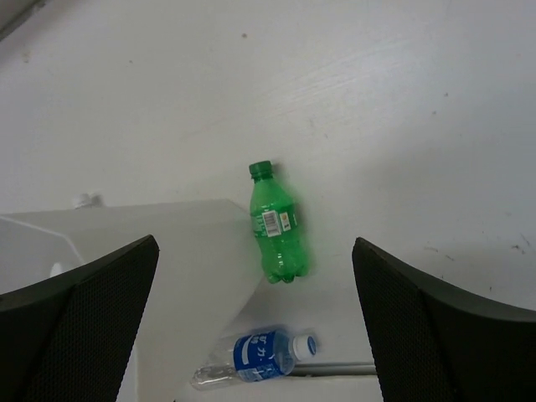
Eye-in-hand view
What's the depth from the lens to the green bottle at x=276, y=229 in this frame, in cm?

40.9 cm.

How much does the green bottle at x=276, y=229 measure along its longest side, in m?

Roughly 0.161 m at its longest.

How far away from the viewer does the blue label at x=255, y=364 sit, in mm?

It's 450 mm away.

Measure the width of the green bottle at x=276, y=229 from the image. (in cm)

Something like 5.6 cm.

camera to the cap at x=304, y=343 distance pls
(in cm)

It's 44.3 cm away.

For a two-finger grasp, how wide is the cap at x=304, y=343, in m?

I'd say 0.033 m.

